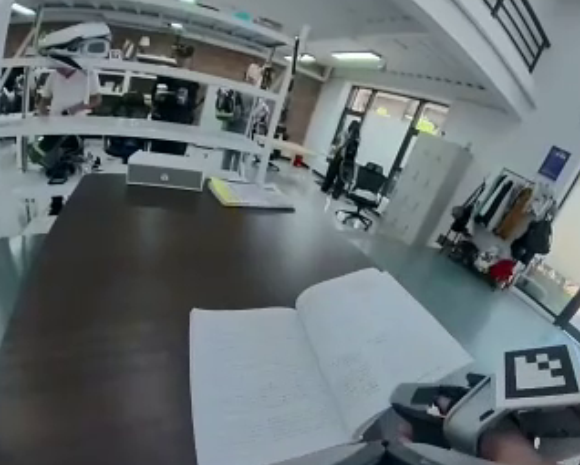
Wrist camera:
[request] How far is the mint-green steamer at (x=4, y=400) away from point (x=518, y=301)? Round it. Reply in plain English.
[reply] No mint-green steamer in view, so I can't say.
[request] Next, the distance between point (x=177, y=352) and point (x=509, y=148). Round it. Reply in plain English.
[reply] roughly 4.8 m
[request] Estimate the distance from the camera to the book at (x=274, y=376). Round it. Reply in plain English.
[reply] 0.3 m from the camera.
